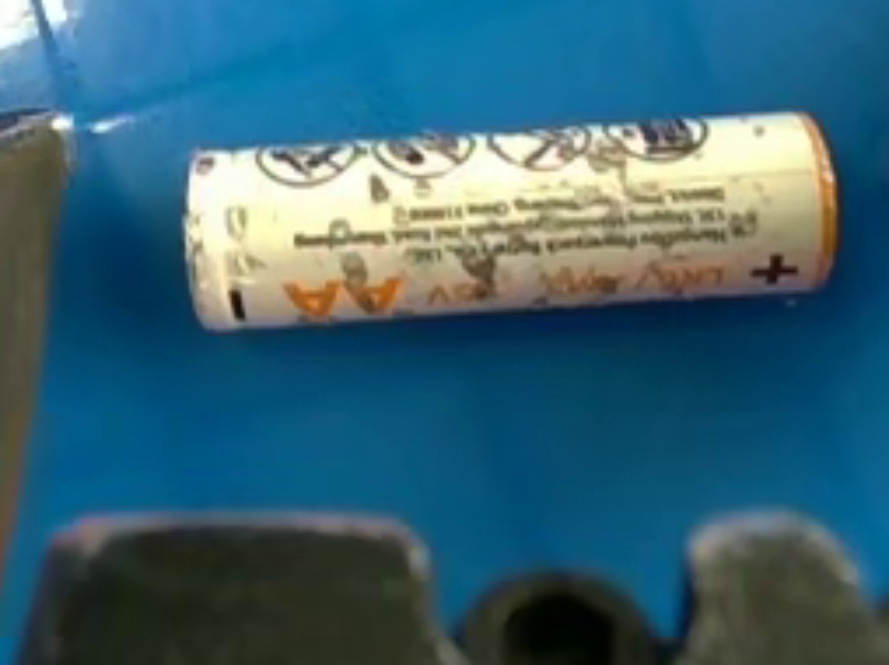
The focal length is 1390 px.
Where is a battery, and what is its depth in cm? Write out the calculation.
Location: (509, 218)
Edge pixels: (183, 242), (839, 200)
Size in the image = sqrt((839 - 183)**2 + (242 - 200)**2) = 657 px
Actual size ~ 4.9 cm
Depth = focal length * actual size / size in the image = 1390 * 4.9 / 657 = 10.4 cm
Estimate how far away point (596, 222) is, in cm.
10.2
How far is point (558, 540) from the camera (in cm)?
10.8
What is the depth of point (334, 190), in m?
0.103
